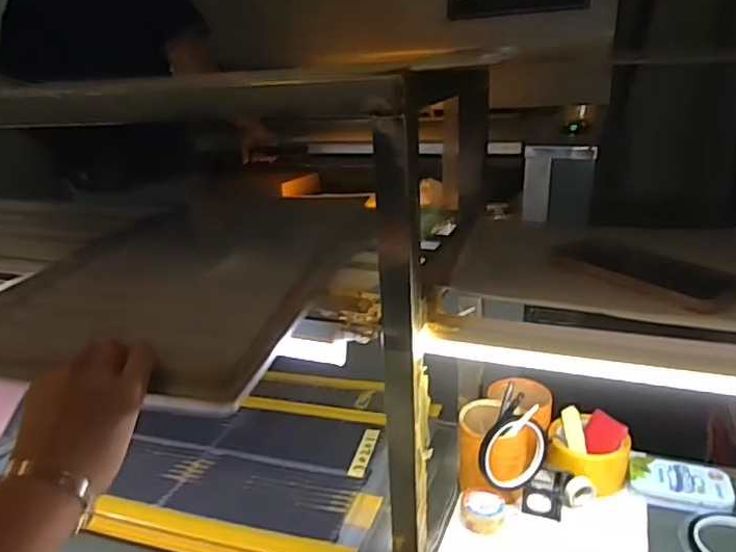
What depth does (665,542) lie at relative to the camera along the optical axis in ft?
2.188

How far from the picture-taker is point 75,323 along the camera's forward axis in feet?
2.090

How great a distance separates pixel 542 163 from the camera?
5.204ft

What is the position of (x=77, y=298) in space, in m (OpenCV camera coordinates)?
(-0.327, 0.026, 0.663)

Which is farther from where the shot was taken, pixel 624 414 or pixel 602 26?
pixel 602 26

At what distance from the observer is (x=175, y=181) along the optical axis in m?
1.704

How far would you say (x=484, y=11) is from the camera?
2285mm

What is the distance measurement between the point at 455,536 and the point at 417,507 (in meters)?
0.121

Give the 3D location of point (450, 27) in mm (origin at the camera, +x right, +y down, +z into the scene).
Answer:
(313, -945, 2349)

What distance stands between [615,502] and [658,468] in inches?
3.09

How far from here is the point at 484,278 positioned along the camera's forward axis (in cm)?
56.6

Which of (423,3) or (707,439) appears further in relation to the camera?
(423,3)

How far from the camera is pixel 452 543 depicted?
0.679m

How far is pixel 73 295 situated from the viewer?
663 mm

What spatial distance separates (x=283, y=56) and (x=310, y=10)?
0.211 metres

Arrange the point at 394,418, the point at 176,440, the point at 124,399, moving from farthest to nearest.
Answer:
the point at 176,440
the point at 394,418
the point at 124,399

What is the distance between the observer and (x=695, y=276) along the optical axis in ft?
1.746

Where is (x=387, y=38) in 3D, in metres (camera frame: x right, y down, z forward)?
(0.075, -0.955, 2.479)

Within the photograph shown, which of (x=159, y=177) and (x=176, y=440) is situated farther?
(x=159, y=177)

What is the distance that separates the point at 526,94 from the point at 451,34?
37.1cm

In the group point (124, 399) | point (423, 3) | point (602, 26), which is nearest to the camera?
point (124, 399)

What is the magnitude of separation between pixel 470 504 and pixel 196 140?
1.363 metres

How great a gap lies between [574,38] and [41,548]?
232.2 cm
